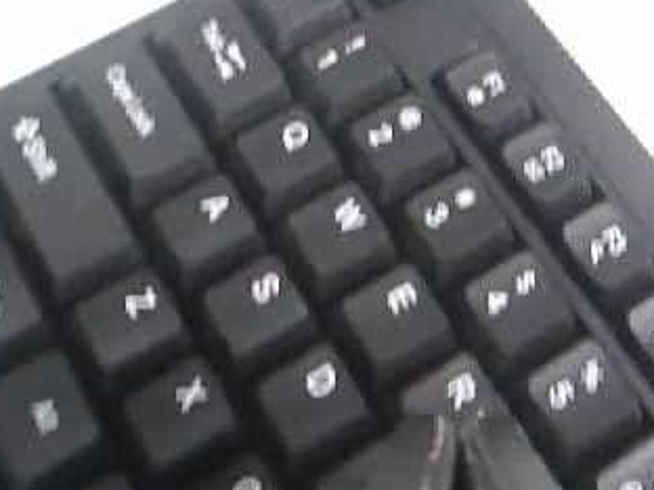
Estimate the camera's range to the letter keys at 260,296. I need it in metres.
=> 0.178 m
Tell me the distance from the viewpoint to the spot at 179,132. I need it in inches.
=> 7.6 in
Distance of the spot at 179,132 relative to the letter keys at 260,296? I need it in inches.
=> 1.4 in
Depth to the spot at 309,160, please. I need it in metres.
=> 0.188 m
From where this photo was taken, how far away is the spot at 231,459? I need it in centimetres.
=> 16.9 cm
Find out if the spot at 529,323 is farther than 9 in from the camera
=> Nope
